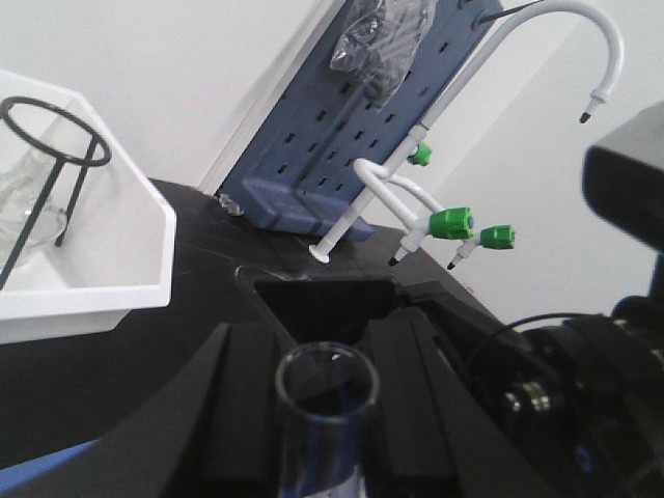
How much jaw opening does the green-capped tap seen at (450, 223) require?
about 2.0 inches

Depth to the green-capped tap seen at (450, 223), please.
about 25.2 inches

